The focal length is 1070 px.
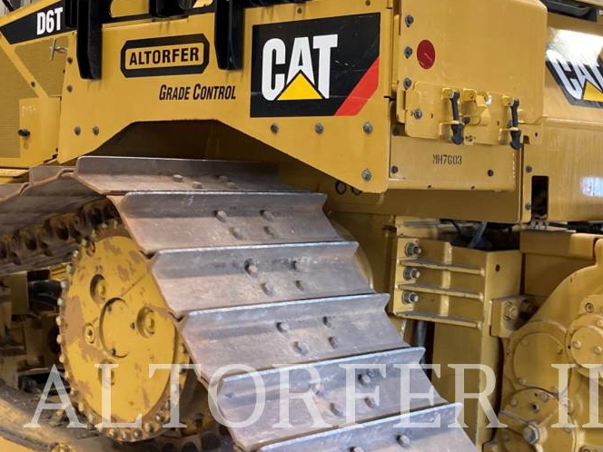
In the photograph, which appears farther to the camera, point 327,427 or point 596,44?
point 596,44

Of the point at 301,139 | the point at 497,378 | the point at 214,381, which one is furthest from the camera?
the point at 497,378

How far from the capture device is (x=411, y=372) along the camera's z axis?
10.3 ft

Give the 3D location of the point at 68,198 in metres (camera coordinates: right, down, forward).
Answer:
(-0.75, -0.09, 3.49)

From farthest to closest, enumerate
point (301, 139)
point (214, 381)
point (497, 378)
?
point (497, 378) > point (301, 139) > point (214, 381)

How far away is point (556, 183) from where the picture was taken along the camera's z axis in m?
3.86

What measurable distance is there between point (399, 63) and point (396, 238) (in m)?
0.96

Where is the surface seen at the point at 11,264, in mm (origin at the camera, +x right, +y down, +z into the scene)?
(-1065, 138, 4026)

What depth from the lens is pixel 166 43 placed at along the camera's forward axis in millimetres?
3827

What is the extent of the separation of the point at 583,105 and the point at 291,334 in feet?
5.68

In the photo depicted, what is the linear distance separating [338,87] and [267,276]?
2.00 feet

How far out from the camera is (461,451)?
3079 mm

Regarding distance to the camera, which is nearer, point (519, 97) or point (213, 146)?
point (519, 97)

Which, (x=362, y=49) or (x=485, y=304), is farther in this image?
(x=485, y=304)

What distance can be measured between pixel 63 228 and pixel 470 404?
5.13 ft

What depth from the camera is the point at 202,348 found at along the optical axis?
2.77 metres

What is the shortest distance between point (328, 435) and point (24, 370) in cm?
255

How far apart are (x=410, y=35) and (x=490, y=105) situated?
0.42 metres

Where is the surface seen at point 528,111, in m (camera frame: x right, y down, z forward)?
(0.76, -0.39, 3.56)

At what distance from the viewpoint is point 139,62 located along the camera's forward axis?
156 inches

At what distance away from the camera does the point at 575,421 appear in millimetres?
3680

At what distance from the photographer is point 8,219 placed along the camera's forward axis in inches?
148

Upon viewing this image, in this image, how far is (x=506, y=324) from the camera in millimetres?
3867
